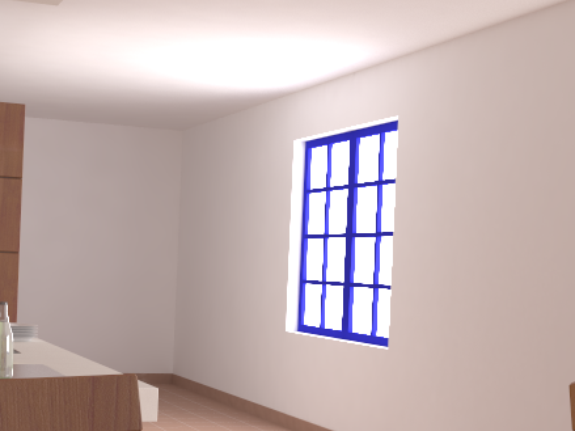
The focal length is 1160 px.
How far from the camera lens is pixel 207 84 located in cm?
857

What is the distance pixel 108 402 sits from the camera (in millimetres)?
1077

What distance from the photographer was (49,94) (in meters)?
9.47

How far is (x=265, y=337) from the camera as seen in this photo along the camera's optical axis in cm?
908

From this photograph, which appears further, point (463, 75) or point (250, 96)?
point (250, 96)

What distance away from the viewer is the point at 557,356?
214 inches

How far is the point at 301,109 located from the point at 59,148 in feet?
11.0

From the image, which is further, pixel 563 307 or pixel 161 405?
pixel 161 405

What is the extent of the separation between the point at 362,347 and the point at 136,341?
172 inches

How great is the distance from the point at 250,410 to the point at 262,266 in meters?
1.17

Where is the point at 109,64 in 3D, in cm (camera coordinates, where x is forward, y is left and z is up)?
(792, 120, 101)

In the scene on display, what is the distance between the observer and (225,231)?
1013 centimetres

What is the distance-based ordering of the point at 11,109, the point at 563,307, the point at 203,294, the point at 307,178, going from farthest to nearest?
the point at 203,294, the point at 307,178, the point at 11,109, the point at 563,307

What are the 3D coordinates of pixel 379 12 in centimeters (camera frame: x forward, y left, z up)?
(598, -47, 103)

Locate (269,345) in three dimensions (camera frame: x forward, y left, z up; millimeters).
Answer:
(8989, 143, -1009)

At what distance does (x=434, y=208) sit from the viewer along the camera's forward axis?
21.8 feet

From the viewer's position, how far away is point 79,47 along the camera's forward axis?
24.1 feet

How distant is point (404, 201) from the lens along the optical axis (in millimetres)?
7007

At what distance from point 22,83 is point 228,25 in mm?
2956

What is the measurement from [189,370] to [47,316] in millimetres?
1439

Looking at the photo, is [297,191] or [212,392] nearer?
[297,191]

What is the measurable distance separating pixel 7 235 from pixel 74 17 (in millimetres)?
1247

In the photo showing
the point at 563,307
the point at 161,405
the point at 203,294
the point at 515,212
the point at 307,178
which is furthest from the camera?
the point at 203,294
